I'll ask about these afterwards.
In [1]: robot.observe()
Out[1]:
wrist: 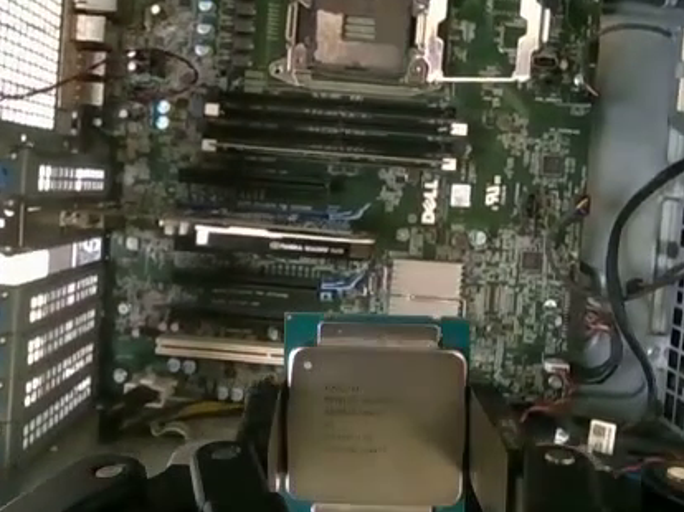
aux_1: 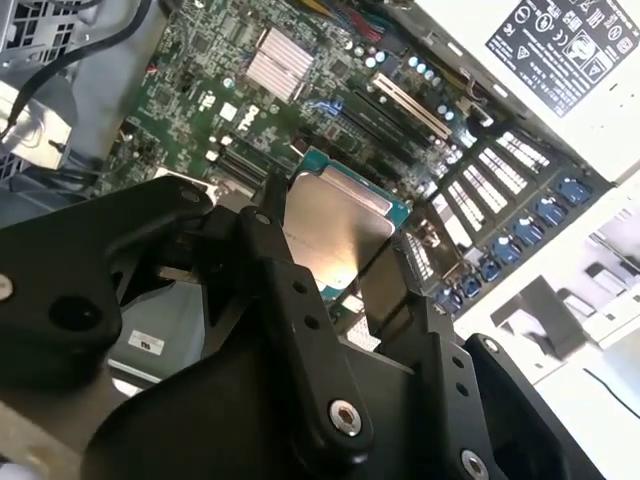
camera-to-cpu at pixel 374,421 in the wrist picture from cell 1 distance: 16.1 centimetres
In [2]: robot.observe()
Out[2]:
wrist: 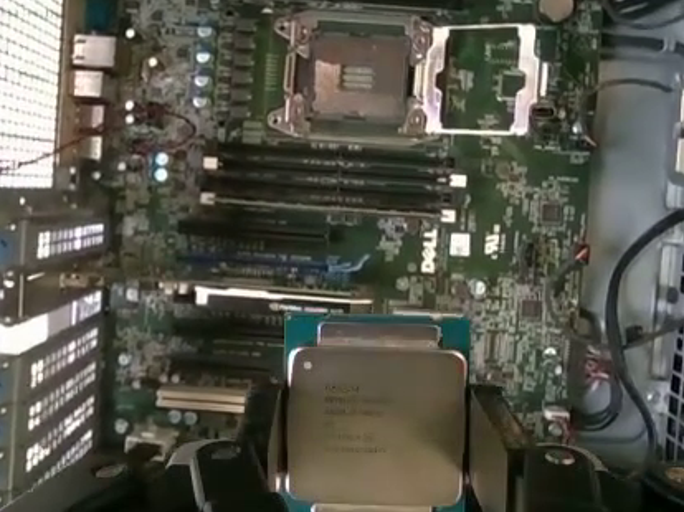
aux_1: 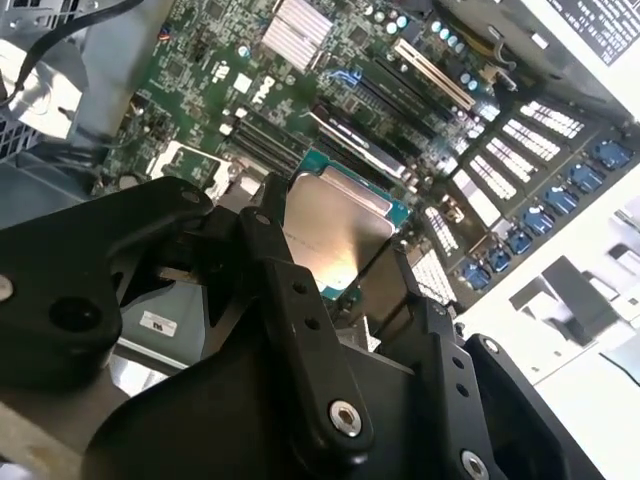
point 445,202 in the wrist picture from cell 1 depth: 39.3 centimetres
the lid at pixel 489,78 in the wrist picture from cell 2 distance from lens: 38.4 centimetres
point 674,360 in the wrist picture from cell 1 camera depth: 40.2 centimetres
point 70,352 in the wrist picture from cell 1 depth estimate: 35.3 centimetres
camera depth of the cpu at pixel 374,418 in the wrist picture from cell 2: 16.1 centimetres
